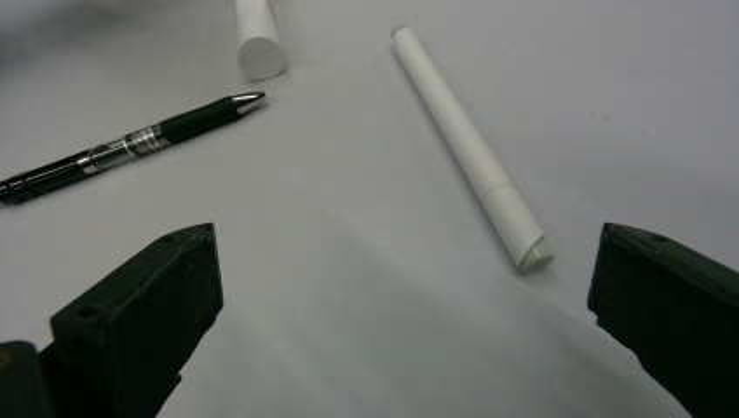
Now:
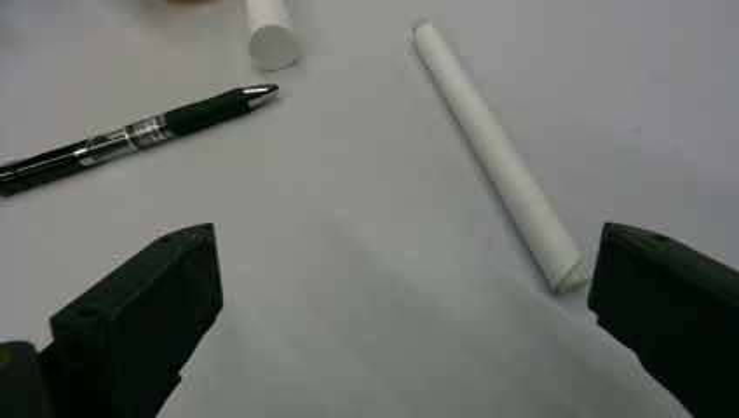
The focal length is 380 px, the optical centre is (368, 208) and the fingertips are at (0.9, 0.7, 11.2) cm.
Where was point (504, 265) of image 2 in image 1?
[475, 249]
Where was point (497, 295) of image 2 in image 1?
[465, 275]
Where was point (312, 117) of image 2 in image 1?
[297, 121]
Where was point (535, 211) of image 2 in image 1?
[500, 194]
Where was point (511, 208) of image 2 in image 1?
[479, 194]
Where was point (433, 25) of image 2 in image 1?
[409, 29]
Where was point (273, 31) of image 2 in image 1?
[260, 43]
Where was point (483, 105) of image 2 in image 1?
[455, 101]
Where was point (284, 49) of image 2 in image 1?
[272, 60]
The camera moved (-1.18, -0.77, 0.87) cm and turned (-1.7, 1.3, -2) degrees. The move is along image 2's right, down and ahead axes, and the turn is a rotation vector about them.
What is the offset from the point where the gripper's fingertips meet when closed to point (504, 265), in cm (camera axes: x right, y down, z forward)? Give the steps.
Match in image 1: (475, 249)
Lens distortion: small
Corrected for the turn = (475, 249) rotated by (1.7, -1.3, 2) degrees = (464, 241)
Disparity in x = 464 − 504 = -40 px
Pixels from centre = 464 − 368 = 96 px
Depth = (focal length × move right − pixels from centre × move ahead) / disparity = (380 × (-1.18) − 96 × 0.87) / (-40) = (-448.4 − 83.52) / (-40) = -531.92 / (-40) = 13.3 cm
Right of the camera = (x − centre x) × depth / focal length = (504 − 368) × 13.3 / 380 = 4.8 cm
Down from the camera = (y − centre y) × depth / focal length = (265 − 208) × 13.3 / 380 = 2.0 cm
From the fingertips = (right, down, depth) − fingertips = (4.8, 2.0, 13.3) − (0.9, 0.7, 11.2) = (3.9, 1.3, 2.1) cm
Between the fingers? no
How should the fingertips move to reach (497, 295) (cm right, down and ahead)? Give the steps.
Match in image 1: (465, 275)
Lens distortion: small
Corrected for the turn = (465, 275) rotated by (1.7, -1.3, 2) degrees = (453, 266)
Disparity in x = 453 − 497 = -44 px
Pixels from centre = 453 − 368 = 85 px
Depth = (focal length × move right − pixels from centre × move ahead) / disparity = (380 × (-1.18) − 85 × 0.87) / (-44) = (-448.4 − 73.95) / (-44) = -522.35 / (-44) = 11.9 cm
Right of the camera = (x − centre x) × depth / focal length = (497 − 368) × 11.9 / 380 = 4.0 cm
Down from the camera = (y − centre y) × depth / focal length = (295 − 208) × 11.9 / 380 = 2.7 cm
From the fingertips = (right, down, depth) − fingertips = (4.0, 2.7, 11.9) − (0.9, 0.7, 11.2) = (3.1, 2.0, 0.7) cm
Between the fingers? no
